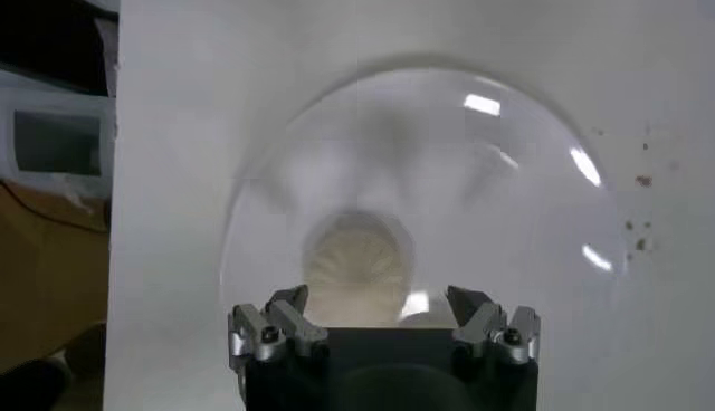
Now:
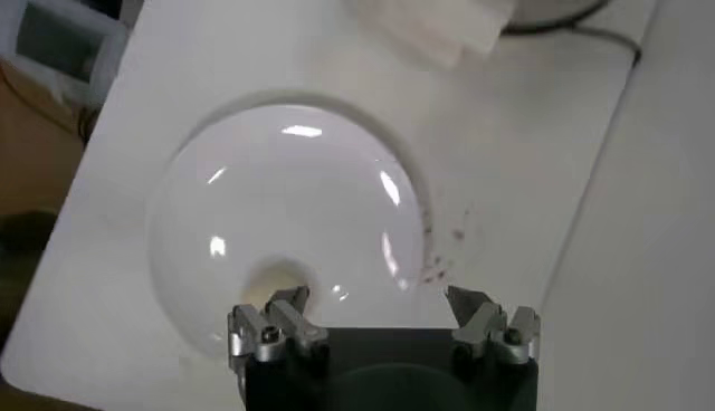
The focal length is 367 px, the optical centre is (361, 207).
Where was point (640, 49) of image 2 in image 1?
out of view
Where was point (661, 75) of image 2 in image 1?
out of view
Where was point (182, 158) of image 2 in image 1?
[241, 210]
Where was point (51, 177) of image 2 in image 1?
[98, 286]
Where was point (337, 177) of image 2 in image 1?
[457, 161]
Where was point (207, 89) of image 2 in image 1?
[240, 106]
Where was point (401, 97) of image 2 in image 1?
[501, 21]
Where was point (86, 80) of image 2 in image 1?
[97, 173]
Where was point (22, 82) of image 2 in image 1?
[37, 198]
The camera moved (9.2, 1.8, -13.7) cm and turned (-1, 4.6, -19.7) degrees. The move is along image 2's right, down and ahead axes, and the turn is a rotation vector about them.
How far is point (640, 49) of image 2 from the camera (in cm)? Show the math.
Match in image 1: out of view, so can't triangulate
Depth ≈ 50.0 cm
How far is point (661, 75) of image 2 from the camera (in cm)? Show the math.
Match in image 1: out of view, so can't triangulate
Depth ≈ 46.2 cm
